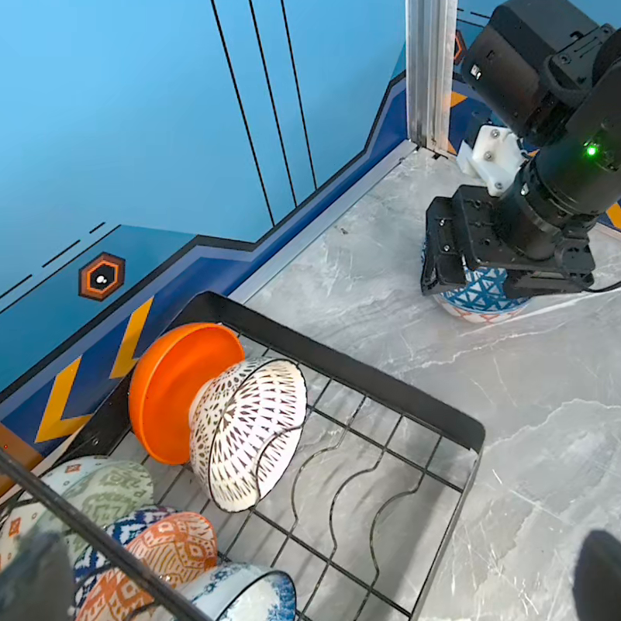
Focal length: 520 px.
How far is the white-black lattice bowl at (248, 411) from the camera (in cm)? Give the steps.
Actual span ≈ 11.8 cm
Opposite edges: (248, 360), (248, 508)
Span in pixels = 508 − 360 = 148 px
Distance from the camera = focal length × actual span ÷ span in pixels = 520 × 11.8 ÷ 148 = 41.5 cm
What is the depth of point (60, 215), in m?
0.416
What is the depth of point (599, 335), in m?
0.493
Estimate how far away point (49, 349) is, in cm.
46.4
